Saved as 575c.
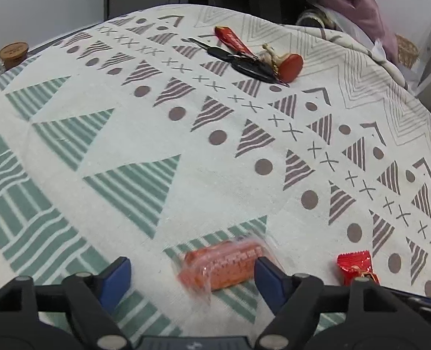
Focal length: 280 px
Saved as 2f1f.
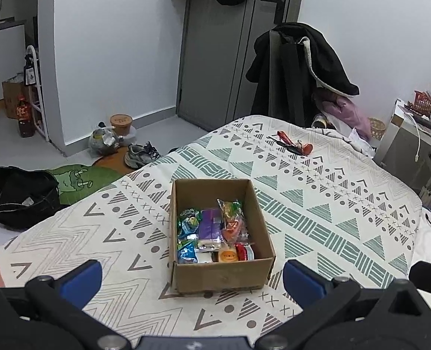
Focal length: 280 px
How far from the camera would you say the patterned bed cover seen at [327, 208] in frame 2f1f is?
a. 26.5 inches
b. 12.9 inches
a
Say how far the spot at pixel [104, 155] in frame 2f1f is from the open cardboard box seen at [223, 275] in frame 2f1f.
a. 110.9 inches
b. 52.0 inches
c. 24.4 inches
b
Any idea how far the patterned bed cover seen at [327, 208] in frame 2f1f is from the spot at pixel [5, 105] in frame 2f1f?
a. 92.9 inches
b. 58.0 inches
a
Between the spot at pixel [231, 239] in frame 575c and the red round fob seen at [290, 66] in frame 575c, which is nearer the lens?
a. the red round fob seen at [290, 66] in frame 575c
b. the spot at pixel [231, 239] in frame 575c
b
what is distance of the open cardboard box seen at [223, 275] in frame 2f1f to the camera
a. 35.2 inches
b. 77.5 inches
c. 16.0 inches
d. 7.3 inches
c
